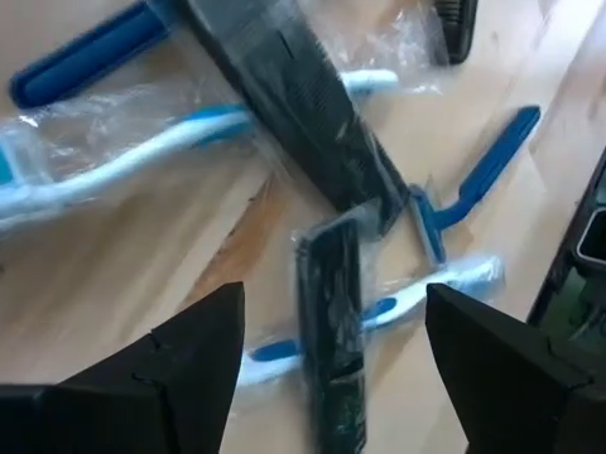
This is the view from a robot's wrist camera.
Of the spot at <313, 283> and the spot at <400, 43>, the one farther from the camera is the spot at <400, 43>.
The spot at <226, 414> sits 8.8 cm from the camera.
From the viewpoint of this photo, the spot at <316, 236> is 13.6 cm away.
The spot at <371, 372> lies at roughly 19.3 cm from the camera.
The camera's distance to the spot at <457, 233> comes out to 21.6 cm.
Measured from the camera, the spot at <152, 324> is 12.5 cm away.
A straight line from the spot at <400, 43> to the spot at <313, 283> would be 10.6 cm long.
